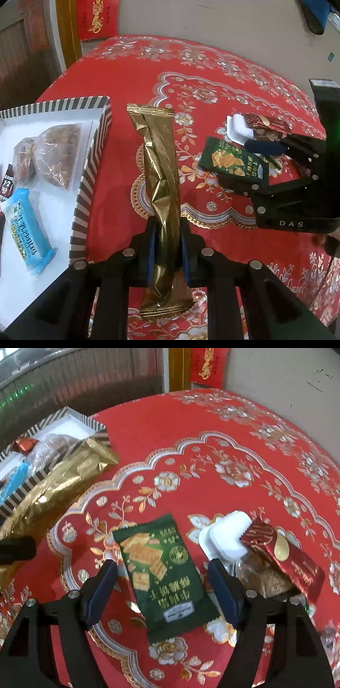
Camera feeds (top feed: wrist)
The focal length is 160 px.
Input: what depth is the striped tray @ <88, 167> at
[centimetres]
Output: about 12.7 centimetres
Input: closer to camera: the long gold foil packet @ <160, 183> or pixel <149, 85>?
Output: the long gold foil packet @ <160, 183>
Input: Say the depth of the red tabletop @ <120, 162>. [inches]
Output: about 6.6 inches
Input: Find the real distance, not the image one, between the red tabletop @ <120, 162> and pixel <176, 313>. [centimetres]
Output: about 15.3 centimetres
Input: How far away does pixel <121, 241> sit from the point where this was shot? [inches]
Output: about 5.2 inches
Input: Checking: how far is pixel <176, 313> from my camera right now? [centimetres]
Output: about 7.8 centimetres
